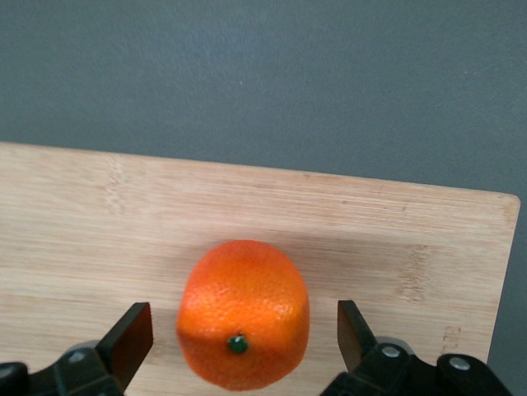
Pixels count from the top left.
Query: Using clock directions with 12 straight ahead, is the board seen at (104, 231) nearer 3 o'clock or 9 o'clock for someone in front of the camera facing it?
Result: 3 o'clock
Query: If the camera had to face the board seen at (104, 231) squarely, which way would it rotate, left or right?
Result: left
